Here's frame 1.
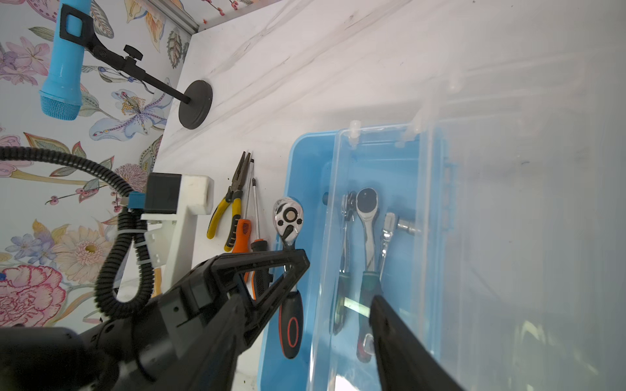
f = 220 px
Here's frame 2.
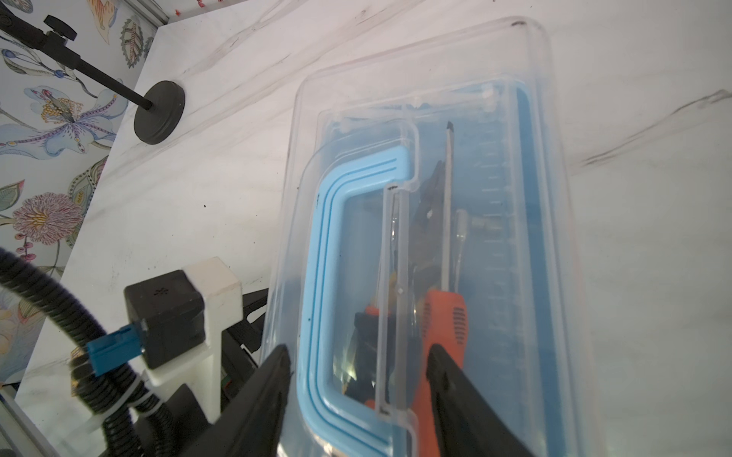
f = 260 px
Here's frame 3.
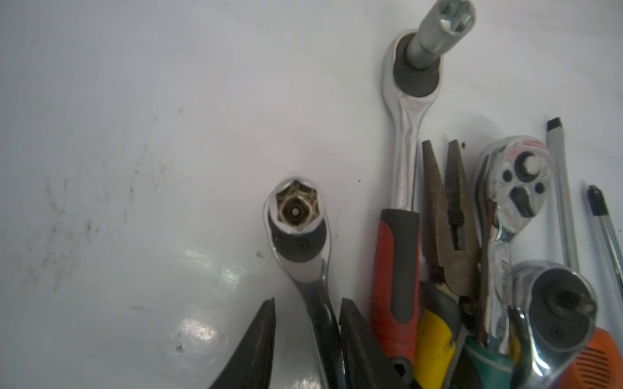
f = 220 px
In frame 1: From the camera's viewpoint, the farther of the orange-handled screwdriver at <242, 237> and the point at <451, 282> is the orange-handled screwdriver at <242, 237>.
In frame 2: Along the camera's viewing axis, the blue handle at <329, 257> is 133 mm out.
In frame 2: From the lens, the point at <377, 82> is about 300 mm away.
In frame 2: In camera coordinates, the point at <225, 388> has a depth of 168 mm.
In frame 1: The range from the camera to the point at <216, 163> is 450 mm.
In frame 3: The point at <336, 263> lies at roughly 107 mm from the camera.
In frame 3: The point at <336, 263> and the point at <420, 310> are 44 mm apart.
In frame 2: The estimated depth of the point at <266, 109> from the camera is 363 mm.
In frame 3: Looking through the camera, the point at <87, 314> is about 92 mm away.
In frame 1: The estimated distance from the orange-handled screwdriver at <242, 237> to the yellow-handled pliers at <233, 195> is 75 mm.
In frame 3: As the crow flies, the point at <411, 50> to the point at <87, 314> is 180 mm.
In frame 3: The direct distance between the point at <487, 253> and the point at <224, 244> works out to 121 mm.
